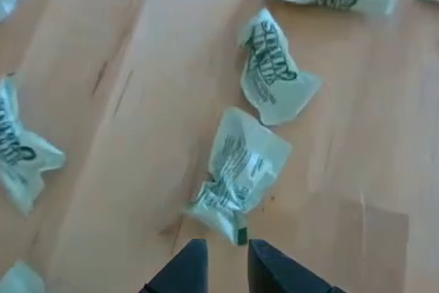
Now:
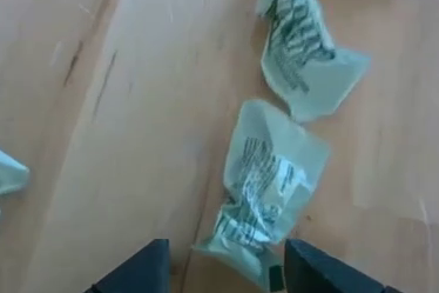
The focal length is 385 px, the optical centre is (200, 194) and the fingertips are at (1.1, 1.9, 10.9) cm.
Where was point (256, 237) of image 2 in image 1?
[229, 205]
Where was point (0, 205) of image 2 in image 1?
[44, 180]
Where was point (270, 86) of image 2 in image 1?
[247, 98]
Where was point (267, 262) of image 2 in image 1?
[236, 225]
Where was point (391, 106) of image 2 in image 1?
[341, 115]
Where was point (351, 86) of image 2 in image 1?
[308, 100]
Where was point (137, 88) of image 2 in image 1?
[148, 98]
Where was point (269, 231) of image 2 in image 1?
[239, 204]
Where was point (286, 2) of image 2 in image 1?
[261, 36]
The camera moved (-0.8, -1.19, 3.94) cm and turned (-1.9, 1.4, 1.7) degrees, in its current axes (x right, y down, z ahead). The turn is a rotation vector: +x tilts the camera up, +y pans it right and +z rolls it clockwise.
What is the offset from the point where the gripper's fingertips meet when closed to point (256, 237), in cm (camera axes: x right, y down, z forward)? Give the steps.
In image 1: (229, 205)
Lens distortion: small
Without the rotation = (229, 205) rotated by (1.9, -1.4, -1.7) degrees = (220, 191)
Parallax in y = 191 - 237 = -46 px
Pixels from centre = 191 - 194 = -3 px
Depth = (focal length * move down - pixels from centre * move ahead) / parallax = (385 * (-1.19) - (-3) * 3.94) / (-46) = (-458.15 - (-11.82)) / (-46) = -446.33 / (-46) = 9.7 cm
Right of the camera = (x - centre x) * depth / focal length = (256 - 200) * 9.7 / 385 = 1.4 cm
Down from the camera = (y - centre y) * depth / focal length = (237 - 194) * 9.7 / 385 = 1.1 cm
Offset = (right, down, depth) - fingertips = (1.4, 1.1, 9.7) - (1.1, 1.9, 10.9) = (0.3, -0.8, -1.2) cm
Between the fingers? maybe
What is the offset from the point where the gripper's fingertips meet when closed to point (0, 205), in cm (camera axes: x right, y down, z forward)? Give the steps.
In image 1: (44, 180)
Lens distortion: small
Without the rotation = (44, 180) rotated by (1.9, -1.4, -1.7) degrees = (32, 172)
Parallax in y = 172 - 205 = -33 px
Pixels from centre = 172 - 194 = -22 px
Depth = (focal length * move down - pixels from centre * move ahead) / parallax = (385 * (-1.19) - (-22) * 3.94) / (-33) = (-458.15 - (-86.68)) / (-33) = -371.47 / (-33) = 11.3 cm
Right of the camera = (x - centre x) * depth / focal length = (0 - 200) * 11.3 / 385 = -5.9 cm
Down from the camera = (y - centre y) * depth / focal length = (205 - 194) * 11.3 / 385 = 0.3 cm
Offset = (right, down, depth) - fingertips = (-5.9, 0.3, 11.3) - (1.1, 1.9, 10.9) = (-7.0, -1.6, 0.4) cm
Between the fingers? no
